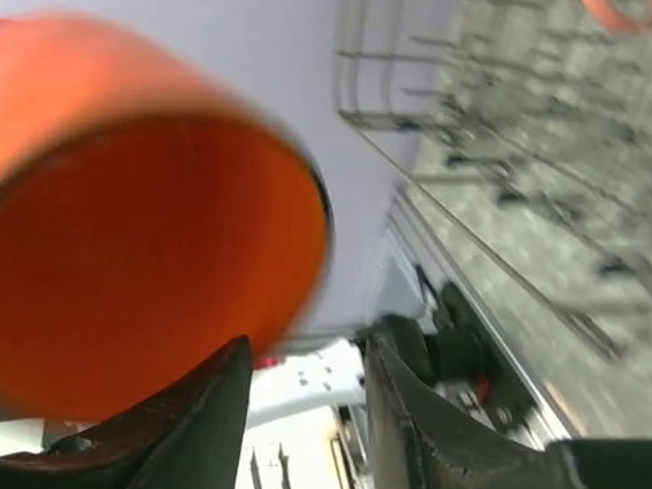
If I poke the left side of the salmon mug @ (120,223), as seen in the image, does it move closer to the orange mug @ (592,3)?
Yes

Measured horizontally, which side edge of the photo is a shorter distance from the dish rack @ (565,151): right or left?
Right

To tap the orange mug @ (592,3) on the edge farthest from the gripper, which edge should the gripper aim for, right or left as seen by the camera?
Right

If the camera image were mistakenly flipped horizontally, would the salmon mug @ (120,223) appear to the left or right of the gripper?
Right

Taking the top-left corner as the origin, which would have the minimum y pixel coordinate, the orange mug @ (592,3) or the salmon mug @ (120,223)?
The orange mug

If a horizontal line sweeps up the photo from its bottom edge, which would it touch first, the salmon mug @ (120,223) or the orange mug @ (592,3)?
The salmon mug

